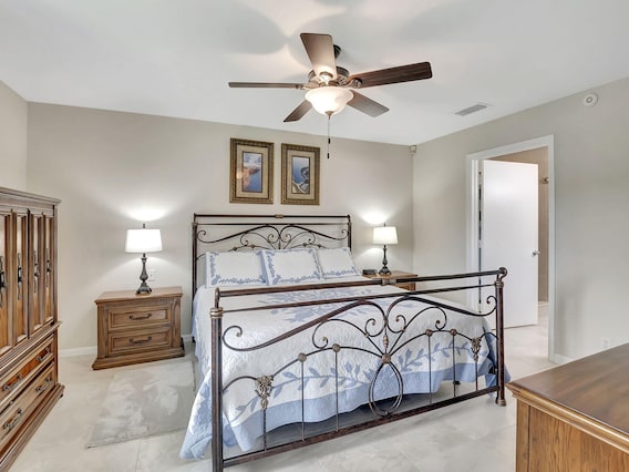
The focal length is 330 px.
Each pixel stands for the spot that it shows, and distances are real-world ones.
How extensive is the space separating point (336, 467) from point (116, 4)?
2.82m

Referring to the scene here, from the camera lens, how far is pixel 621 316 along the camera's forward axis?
2.76 meters

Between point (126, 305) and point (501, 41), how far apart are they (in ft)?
12.3

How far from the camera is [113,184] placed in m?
3.55

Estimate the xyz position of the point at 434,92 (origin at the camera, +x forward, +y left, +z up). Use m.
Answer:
(3.04, -1.11, 1.32)

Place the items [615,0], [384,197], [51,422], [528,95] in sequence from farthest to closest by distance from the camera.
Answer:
[384,197], [528,95], [51,422], [615,0]

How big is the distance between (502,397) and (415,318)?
3.04ft

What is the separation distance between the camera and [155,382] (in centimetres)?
281

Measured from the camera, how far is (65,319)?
341cm

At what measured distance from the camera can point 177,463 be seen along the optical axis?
6.03 ft

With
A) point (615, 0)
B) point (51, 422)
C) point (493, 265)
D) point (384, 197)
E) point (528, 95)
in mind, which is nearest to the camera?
point (615, 0)

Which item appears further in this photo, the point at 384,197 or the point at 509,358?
the point at 384,197

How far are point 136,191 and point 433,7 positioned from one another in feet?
10.6

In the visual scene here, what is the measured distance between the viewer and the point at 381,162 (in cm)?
487

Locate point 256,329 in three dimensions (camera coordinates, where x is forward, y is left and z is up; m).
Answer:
(1.99, 0.34, -0.56)

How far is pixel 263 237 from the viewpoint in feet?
13.7

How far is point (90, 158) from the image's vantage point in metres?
3.47

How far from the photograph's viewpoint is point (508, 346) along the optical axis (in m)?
3.62

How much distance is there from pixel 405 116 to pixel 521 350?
281 cm

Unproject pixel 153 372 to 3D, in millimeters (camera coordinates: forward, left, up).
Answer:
(3002, 1442, -1226)

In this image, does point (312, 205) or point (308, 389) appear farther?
point (312, 205)

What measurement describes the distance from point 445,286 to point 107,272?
4160mm

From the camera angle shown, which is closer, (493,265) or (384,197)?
(493,265)
